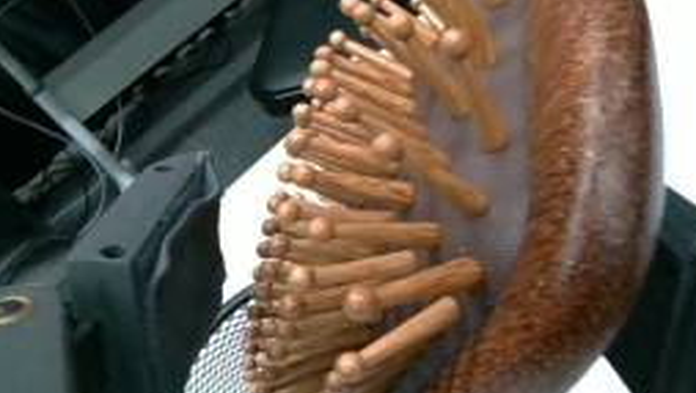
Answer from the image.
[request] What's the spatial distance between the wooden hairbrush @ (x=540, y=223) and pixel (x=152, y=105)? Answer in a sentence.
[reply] My estimate is 201cm.
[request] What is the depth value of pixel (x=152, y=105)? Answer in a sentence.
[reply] That's 193cm.
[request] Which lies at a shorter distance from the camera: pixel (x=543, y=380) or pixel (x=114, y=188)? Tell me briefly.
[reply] Pixel (x=543, y=380), it seems.
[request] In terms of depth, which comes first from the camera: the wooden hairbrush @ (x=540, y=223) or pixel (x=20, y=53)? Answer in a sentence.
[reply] The nearer one is the wooden hairbrush @ (x=540, y=223).
